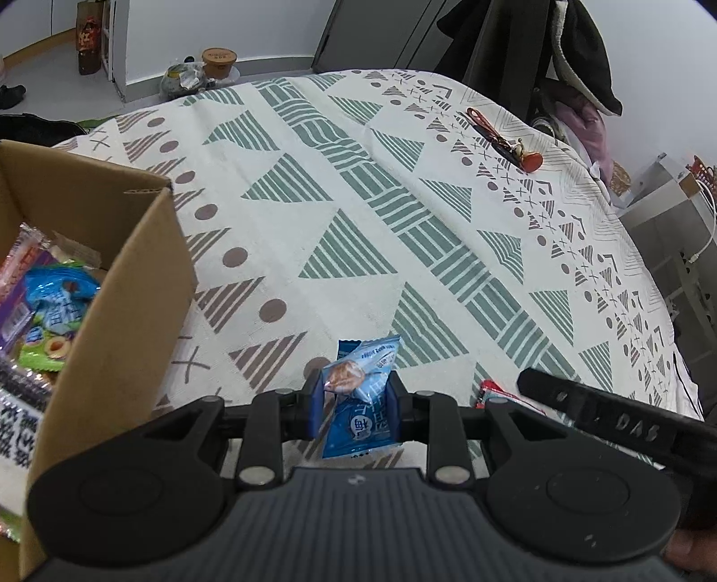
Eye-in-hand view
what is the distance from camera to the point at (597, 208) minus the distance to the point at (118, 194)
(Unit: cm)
36.5
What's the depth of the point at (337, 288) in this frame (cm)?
23.4
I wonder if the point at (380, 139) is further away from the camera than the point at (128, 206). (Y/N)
Y
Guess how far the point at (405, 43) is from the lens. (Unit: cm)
101.6
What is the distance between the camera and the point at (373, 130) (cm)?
35.1
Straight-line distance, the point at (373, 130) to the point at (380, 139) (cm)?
1.5
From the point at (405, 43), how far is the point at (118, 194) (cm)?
134.4
